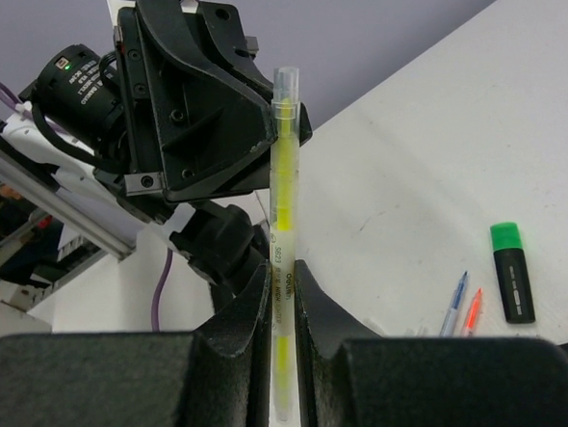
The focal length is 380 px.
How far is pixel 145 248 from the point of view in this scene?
74.0 cm

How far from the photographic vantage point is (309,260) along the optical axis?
1.710 ft

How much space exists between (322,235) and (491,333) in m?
0.25

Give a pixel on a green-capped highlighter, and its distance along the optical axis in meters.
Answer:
(512, 277), 0.358 meters

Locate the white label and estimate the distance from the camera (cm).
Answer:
(282, 286), 13.1 cm

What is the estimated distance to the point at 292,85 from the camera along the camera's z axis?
114mm

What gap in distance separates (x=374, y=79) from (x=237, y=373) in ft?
2.47

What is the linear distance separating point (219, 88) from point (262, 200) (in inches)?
19.80

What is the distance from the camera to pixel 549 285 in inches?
13.78

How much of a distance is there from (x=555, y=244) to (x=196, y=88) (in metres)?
0.38

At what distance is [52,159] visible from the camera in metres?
0.42

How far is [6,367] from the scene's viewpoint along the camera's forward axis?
0.03 meters

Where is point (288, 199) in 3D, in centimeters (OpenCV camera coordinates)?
(0.1, -0.5, 12.4)

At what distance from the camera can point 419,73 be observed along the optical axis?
64.1cm

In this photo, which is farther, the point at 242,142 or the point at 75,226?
the point at 75,226

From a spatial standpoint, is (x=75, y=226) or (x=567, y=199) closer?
(x=567, y=199)

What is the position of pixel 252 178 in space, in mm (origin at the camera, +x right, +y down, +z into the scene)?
(-14, -15, 168)

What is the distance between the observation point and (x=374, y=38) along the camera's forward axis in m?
0.68

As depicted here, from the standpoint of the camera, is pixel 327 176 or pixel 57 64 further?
pixel 327 176
